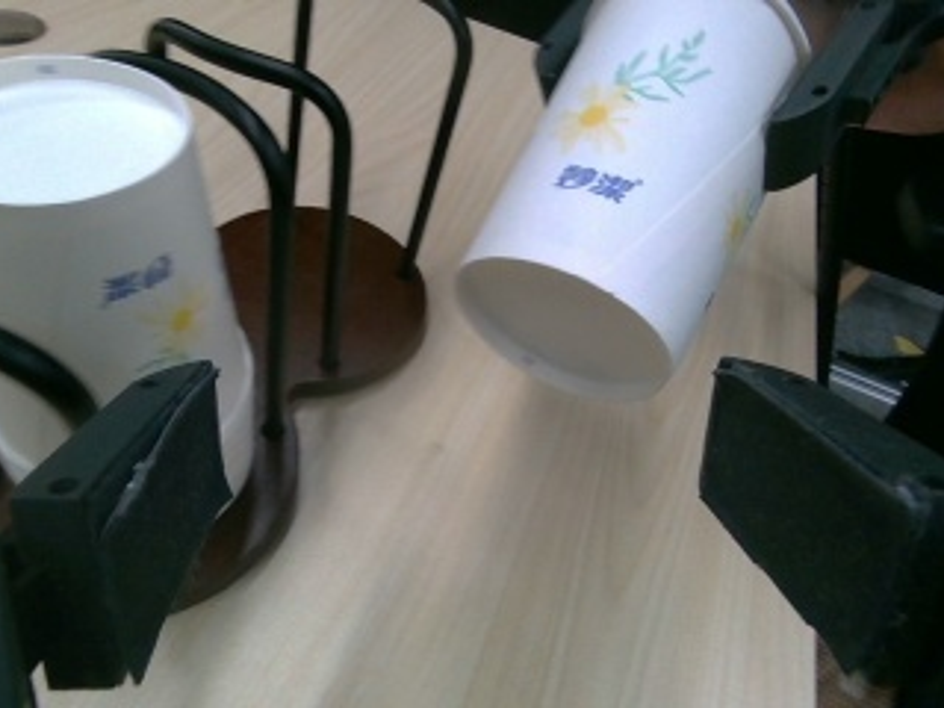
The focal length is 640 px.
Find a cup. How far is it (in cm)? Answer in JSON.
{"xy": [623, 210], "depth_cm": 12.7}
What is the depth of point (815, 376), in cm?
31.2
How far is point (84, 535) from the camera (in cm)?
6.3
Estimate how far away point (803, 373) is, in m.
0.312
